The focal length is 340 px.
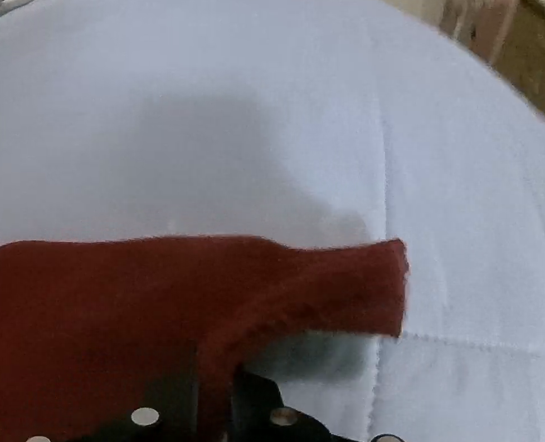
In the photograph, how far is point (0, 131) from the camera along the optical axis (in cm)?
19.9

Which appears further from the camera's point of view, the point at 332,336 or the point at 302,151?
the point at 302,151

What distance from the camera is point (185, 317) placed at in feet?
0.41

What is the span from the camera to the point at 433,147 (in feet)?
0.74

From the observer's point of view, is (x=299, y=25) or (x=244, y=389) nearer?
(x=244, y=389)

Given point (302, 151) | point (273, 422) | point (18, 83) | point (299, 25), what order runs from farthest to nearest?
point (299, 25) → point (18, 83) → point (302, 151) → point (273, 422)

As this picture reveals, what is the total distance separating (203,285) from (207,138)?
10.3cm

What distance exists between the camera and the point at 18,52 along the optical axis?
10.98 inches

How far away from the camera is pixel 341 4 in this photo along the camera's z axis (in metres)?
0.42

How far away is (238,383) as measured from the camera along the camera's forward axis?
0.09 m

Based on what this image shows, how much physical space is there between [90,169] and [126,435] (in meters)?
0.16

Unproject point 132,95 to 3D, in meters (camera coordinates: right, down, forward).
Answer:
(-0.099, -0.097, 0.229)

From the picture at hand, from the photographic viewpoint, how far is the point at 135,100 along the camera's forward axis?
22.6 centimetres

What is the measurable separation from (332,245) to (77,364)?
126 mm

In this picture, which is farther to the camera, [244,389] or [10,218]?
[10,218]

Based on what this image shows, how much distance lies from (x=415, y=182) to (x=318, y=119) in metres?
0.08

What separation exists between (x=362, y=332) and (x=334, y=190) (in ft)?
0.28

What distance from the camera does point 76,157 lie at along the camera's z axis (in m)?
0.19

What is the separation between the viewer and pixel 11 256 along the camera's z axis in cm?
13.0

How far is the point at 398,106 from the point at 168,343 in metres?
0.24

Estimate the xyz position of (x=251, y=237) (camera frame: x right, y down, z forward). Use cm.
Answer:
(-0.9, 0.7, 15.4)

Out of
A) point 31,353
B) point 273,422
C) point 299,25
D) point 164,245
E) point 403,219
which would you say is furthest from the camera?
point 299,25

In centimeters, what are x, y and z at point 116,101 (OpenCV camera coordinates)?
(-10.9, -9.2, 22.4)
